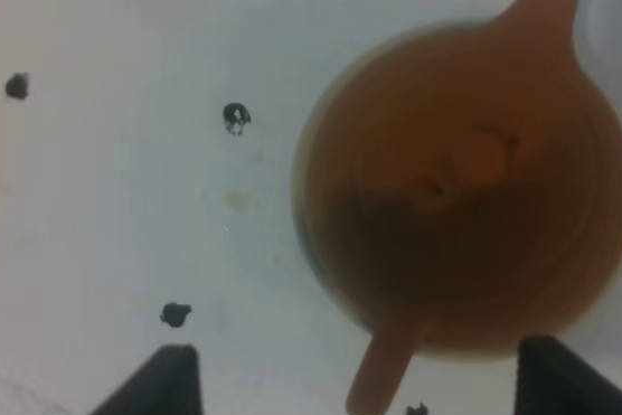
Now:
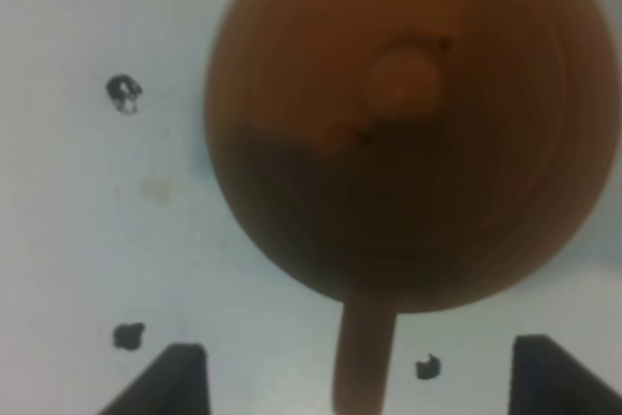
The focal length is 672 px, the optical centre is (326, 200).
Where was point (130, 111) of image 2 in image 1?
[236, 133]
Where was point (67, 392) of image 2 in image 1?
[108, 347]
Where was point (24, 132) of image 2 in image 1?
[146, 126]
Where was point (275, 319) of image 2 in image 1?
[301, 335]
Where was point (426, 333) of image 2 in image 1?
[424, 384]
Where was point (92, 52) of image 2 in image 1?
[221, 80]
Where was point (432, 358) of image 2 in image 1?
[422, 406]
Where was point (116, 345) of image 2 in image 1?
[163, 319]
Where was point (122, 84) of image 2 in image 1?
[236, 111]
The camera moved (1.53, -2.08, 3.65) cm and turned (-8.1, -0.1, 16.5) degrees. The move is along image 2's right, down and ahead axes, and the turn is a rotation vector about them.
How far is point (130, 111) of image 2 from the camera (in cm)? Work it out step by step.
Same point in image 1: (236, 133)
Lens distortion: small
Corrected for the turn = (236, 133) rotated by (8.1, 0.1, -16.5) degrees = (206, 66)
Disparity in x = 206 − 130 = 76 px
Pixels from centre = 206 − 326 = -120 px
Depth = (focal length × move right − pixels from centre × move ahead) ÷ disparity = (672 × 1.53 − (-120) × 3.65) ÷ 76 = (1028.16 − (-438)) ÷ 76 = 1466.16 ÷ 76 = 19.3 cm
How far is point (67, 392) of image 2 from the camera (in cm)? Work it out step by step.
Same point in image 1: (108, 347)
Lens distortion: small
Corrected for the turn = (108, 347) rotated by (8.1, 0.1, -16.5) degrees = (151, 305)
Disparity in y = 305 − 392 = -87 px
Pixels from centre = 305 − 200 = 105 px
Depth = (focal length × move down − pixels from centre × move ahead) ÷ disparity = (672 × (-2.08) − 105 × 3.65) ÷ (-87) = (-1397.76 − 383.25) ÷ (-87) = -1781.01 ÷ (-87) = 20.5 cm
